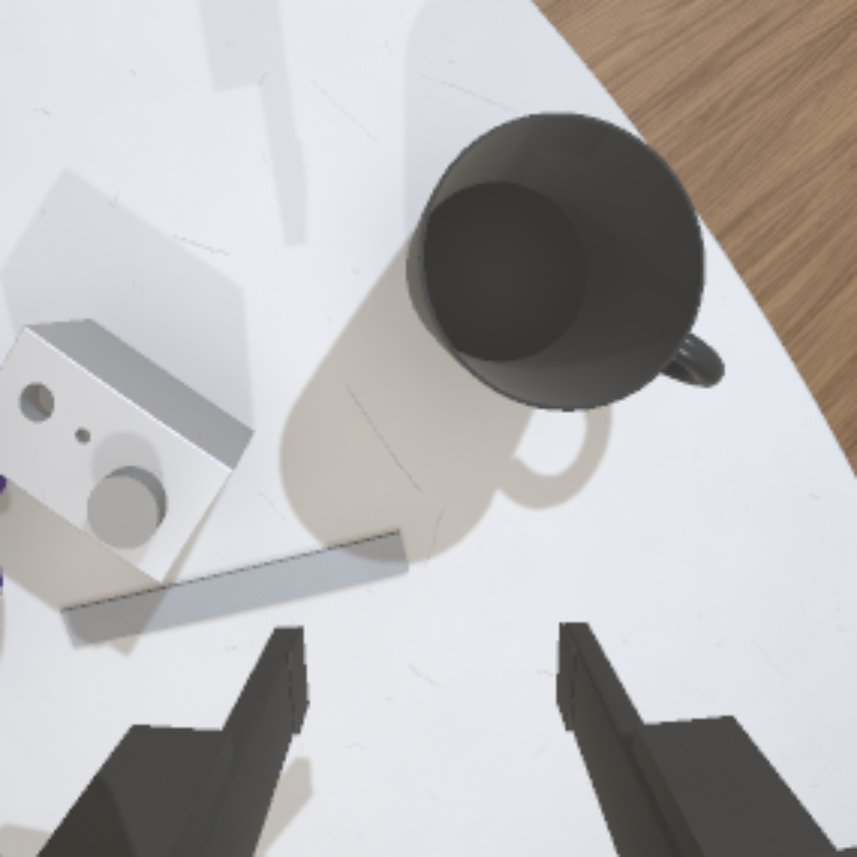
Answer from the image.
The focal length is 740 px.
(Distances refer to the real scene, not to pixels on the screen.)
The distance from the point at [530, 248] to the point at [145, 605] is 8 in.
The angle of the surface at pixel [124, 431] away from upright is 90°.
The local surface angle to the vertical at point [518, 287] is 90°.
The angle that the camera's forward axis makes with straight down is 12°.
